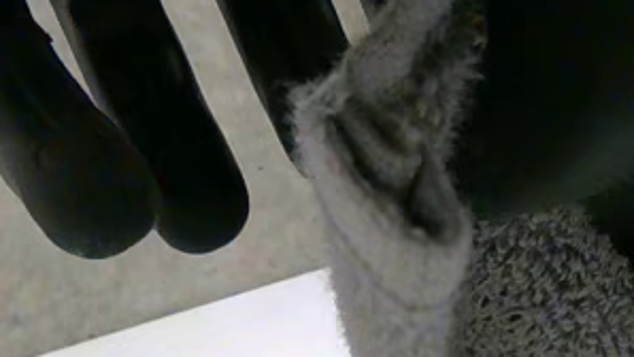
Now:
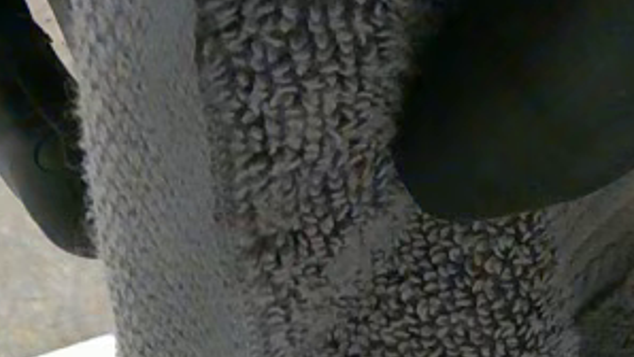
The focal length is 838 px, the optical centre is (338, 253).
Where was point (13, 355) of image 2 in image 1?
out of view
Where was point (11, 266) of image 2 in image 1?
out of view
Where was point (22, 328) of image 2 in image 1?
out of view
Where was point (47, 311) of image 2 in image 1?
out of view
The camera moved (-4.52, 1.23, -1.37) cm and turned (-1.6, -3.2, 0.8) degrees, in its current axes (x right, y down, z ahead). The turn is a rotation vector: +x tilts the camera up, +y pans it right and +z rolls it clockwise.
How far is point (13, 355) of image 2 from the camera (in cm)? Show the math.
Same point in image 1: out of view, so can't triangulate
Depth by eye ≈ 60.2 cm
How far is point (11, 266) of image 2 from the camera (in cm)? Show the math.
Same point in image 1: out of view, so can't triangulate
Depth by eye ≈ 58.9 cm
